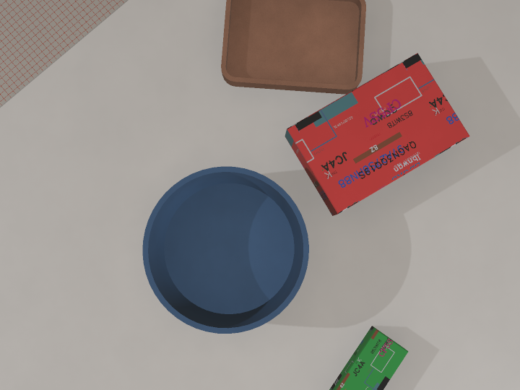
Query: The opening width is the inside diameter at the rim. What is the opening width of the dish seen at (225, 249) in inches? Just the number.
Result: 5.2
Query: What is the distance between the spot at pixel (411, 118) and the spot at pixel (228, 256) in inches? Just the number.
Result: 8.2
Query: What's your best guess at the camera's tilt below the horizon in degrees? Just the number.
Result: 85
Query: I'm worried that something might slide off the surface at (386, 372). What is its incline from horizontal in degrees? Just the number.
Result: 0
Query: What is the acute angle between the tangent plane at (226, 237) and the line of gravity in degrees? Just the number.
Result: 90
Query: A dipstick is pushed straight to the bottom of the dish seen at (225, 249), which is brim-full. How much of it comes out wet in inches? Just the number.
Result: 1.9
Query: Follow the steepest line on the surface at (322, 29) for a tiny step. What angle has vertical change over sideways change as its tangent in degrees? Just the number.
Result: 0
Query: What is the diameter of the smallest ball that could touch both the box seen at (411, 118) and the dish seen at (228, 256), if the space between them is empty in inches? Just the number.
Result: 1.2
